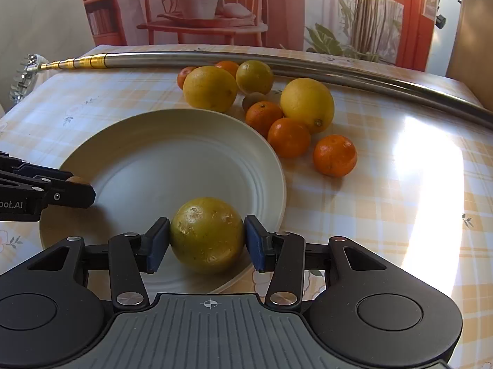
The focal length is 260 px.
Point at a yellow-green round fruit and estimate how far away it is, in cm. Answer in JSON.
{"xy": [207, 233], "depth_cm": 12.3}
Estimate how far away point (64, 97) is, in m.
0.395
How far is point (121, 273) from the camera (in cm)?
6.9
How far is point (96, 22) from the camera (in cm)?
88.6
